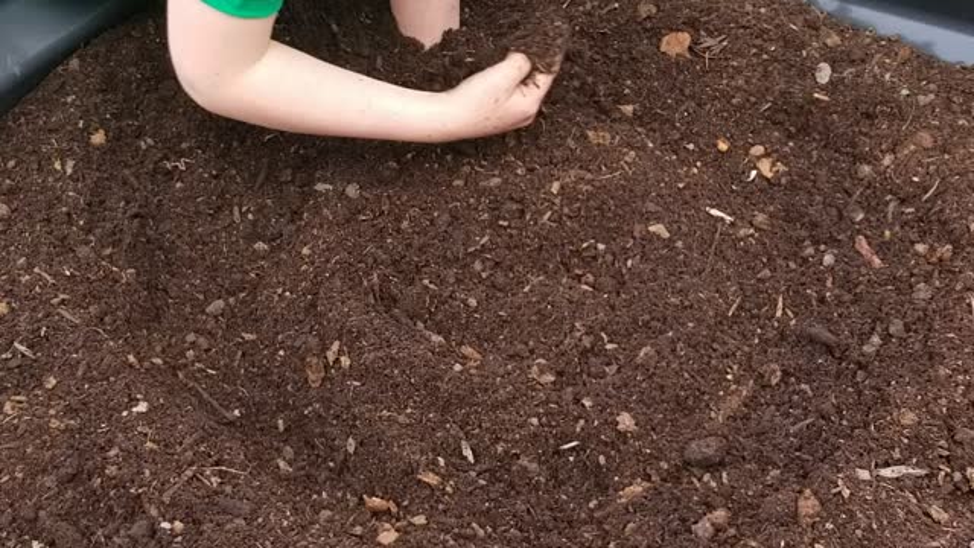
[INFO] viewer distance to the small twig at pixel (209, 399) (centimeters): 134.6
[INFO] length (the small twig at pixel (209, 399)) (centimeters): 5.0
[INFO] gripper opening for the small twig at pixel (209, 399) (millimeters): 5
